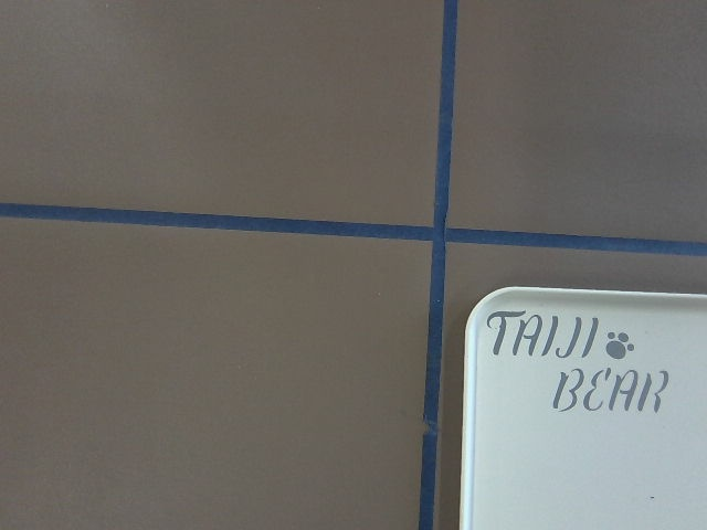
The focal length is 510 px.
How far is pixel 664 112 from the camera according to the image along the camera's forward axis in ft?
1.214

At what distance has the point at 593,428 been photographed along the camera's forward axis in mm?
357

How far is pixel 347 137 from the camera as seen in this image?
14.49 inches

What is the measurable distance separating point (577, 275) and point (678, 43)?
18.7 cm

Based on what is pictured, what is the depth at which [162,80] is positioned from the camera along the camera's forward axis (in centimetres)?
36.9

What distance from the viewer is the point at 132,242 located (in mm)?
364

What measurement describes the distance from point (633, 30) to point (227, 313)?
0.358 metres

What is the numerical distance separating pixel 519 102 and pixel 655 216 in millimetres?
127

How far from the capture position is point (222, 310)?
1.189 feet

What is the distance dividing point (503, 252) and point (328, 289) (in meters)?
0.127

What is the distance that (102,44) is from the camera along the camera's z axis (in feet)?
1.214

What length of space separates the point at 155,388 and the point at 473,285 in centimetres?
23.5

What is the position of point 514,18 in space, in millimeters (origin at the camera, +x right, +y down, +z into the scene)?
(116, -181, 372)

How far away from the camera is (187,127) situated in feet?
1.206

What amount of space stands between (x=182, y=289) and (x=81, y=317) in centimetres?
7.4

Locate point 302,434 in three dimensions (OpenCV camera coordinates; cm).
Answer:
(-3.6, 11.6, 35.9)

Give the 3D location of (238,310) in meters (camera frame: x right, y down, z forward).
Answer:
(-0.082, 0.030, 0.363)

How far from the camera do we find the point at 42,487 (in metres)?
0.357
